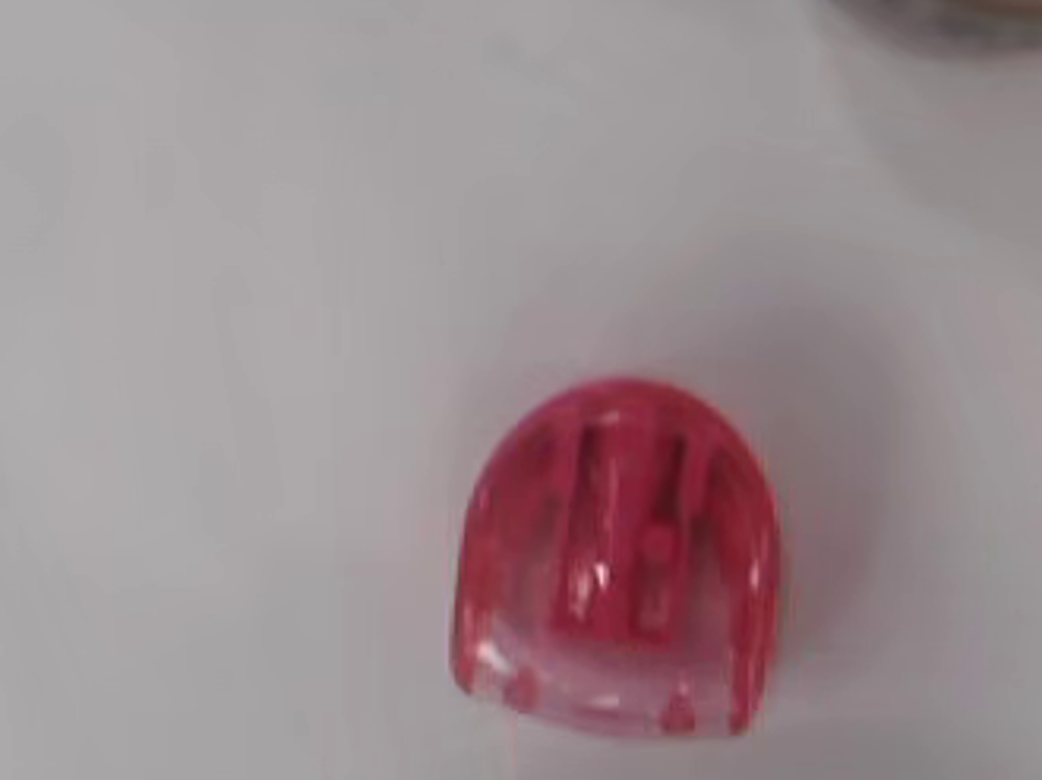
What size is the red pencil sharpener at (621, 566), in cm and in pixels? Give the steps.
True size ≈ 4.0 cm
Edges: (602, 730), (643, 379)
Apparent size = √((643 - 602)² + (730 - 379)²) = 353 px
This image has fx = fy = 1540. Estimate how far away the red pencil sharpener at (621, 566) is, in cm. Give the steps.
Depth = focal length × true size / apparent size = 1540 × 4.0 / 353 = 17.5 cm
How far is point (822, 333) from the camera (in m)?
0.183
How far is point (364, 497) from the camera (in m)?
0.195
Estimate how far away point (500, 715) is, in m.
0.196
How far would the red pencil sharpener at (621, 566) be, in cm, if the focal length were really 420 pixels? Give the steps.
Depth = focal length × true size / apparent size = 420 × 4.0 / 353 = 4.8 cm
